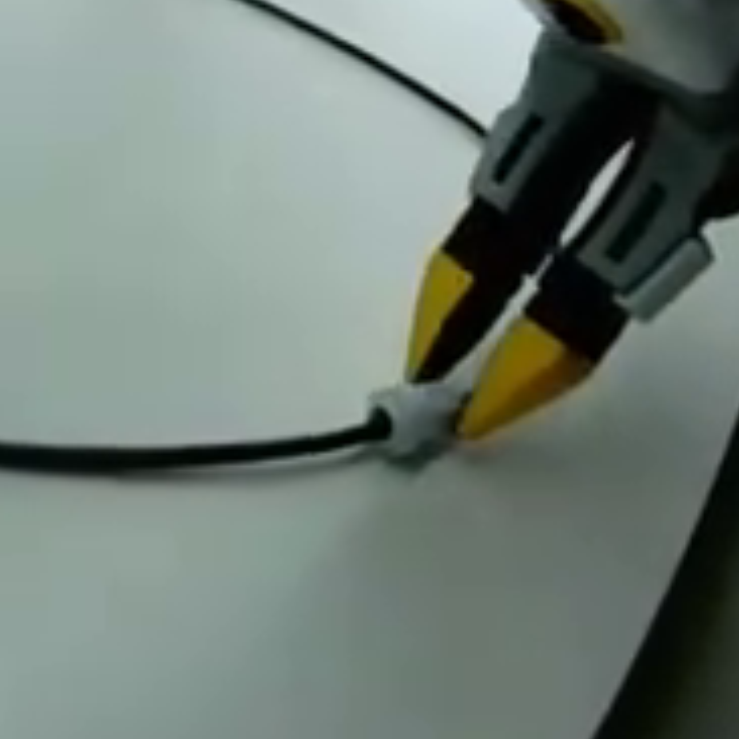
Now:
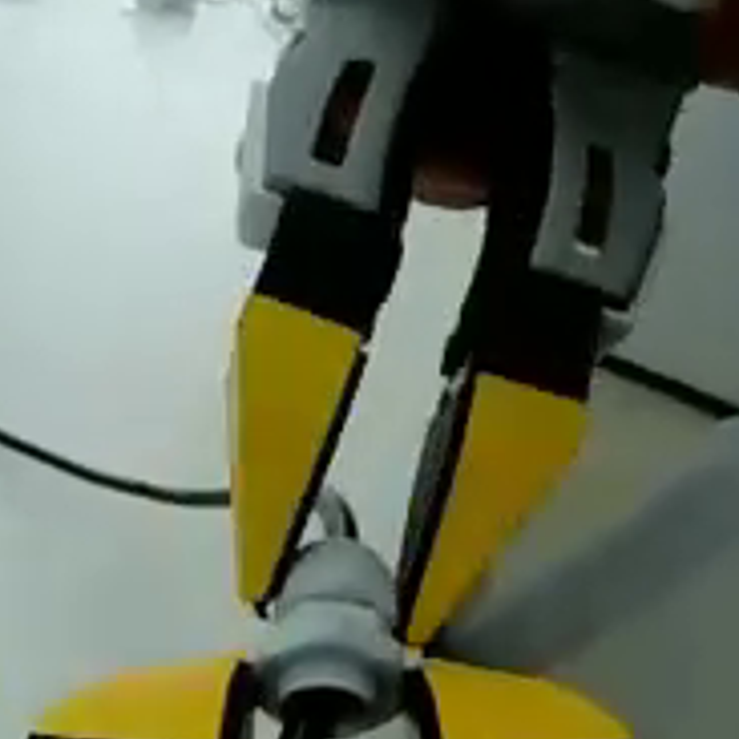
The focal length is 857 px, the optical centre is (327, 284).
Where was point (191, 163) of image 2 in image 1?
out of view
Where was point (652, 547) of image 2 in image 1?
out of view
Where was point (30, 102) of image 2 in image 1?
out of view
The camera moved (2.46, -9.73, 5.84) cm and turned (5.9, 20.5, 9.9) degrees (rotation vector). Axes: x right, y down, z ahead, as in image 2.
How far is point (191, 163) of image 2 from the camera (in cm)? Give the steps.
Match in image 1: out of view, so can't triangulate
Depth ≈ 78.0 cm
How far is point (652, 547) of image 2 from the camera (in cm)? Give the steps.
Match in image 1: out of view, so can't triangulate
Depth ≈ 31.1 cm
